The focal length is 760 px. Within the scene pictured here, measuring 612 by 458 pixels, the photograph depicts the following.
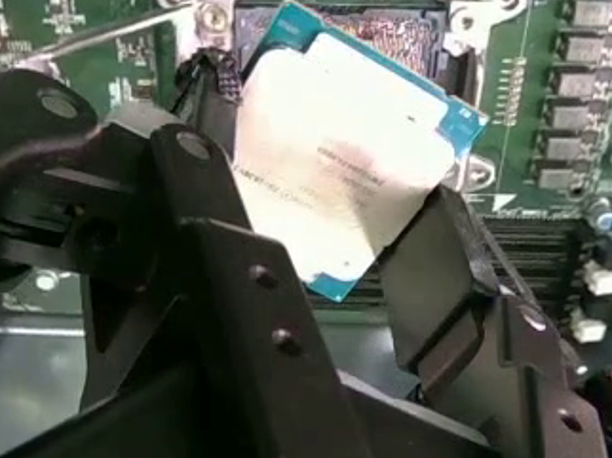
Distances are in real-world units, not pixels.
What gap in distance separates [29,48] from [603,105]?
17.3 cm

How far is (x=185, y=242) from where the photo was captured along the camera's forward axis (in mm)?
93

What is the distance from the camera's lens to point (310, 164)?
0.152 m

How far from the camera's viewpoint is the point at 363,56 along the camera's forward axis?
0.474ft

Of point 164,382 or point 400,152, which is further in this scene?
point 400,152

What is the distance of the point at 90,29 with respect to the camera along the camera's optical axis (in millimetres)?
217

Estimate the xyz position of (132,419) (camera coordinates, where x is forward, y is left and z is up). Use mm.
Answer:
(72, 17, -18)

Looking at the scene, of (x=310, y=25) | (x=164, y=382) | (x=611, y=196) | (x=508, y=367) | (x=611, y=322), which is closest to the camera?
(x=164, y=382)

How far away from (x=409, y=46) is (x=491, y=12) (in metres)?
0.024

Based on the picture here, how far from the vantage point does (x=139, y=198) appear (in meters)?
0.107

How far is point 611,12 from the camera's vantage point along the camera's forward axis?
8.25 inches

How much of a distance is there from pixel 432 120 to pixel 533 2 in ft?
0.282

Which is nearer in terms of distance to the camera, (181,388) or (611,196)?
(181,388)

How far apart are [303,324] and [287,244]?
7.8 cm

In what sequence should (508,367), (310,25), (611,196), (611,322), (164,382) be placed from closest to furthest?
(164,382)
(508,367)
(310,25)
(611,196)
(611,322)

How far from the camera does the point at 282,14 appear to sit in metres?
0.141

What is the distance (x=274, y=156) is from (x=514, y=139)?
0.368 ft

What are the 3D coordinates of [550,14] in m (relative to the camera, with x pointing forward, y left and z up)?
(0.215, -0.069, 0.061)

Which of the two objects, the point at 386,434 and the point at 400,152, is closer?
the point at 386,434

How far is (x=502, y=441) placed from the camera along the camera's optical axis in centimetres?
9.6

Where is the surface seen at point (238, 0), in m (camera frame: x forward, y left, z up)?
(0.210, 0.019, 0.064)

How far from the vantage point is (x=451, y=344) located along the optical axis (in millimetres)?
131

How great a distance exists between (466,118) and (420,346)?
0.047 m
